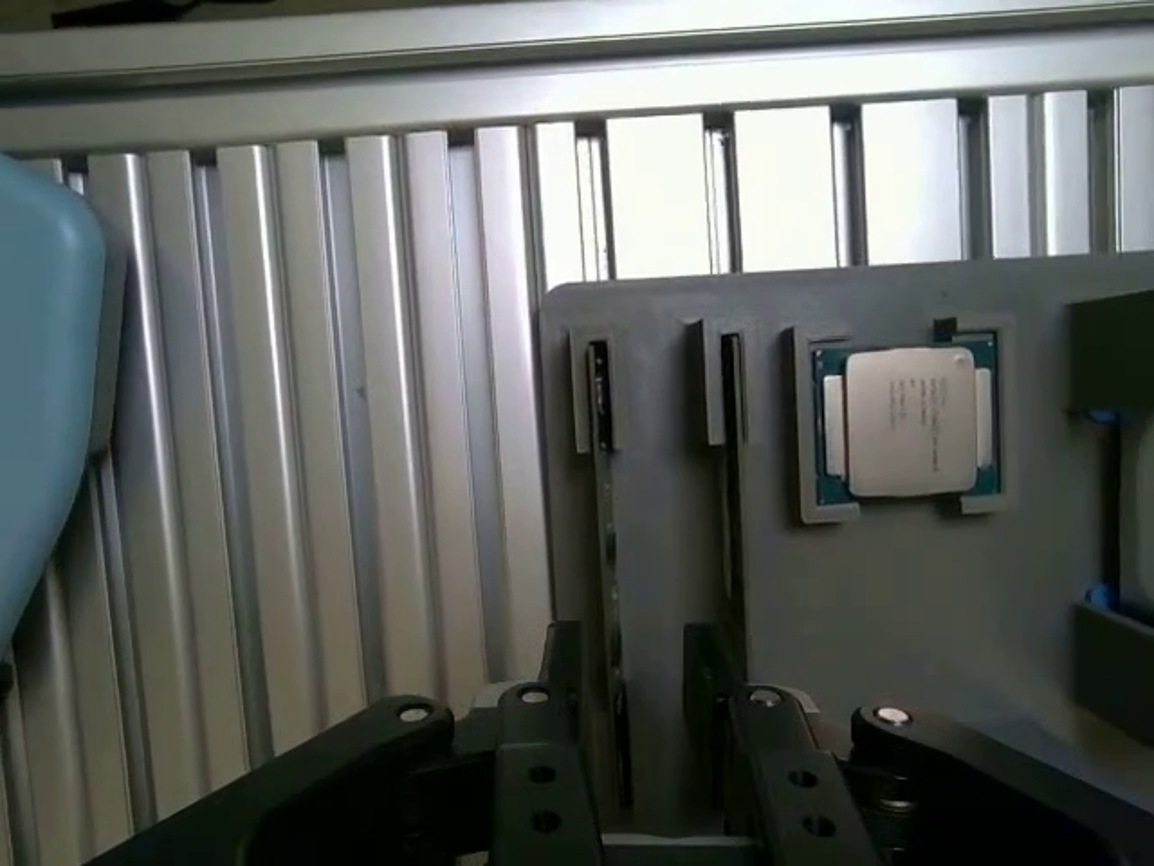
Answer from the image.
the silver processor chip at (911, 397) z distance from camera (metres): 0.202
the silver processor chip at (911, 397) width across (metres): 0.038
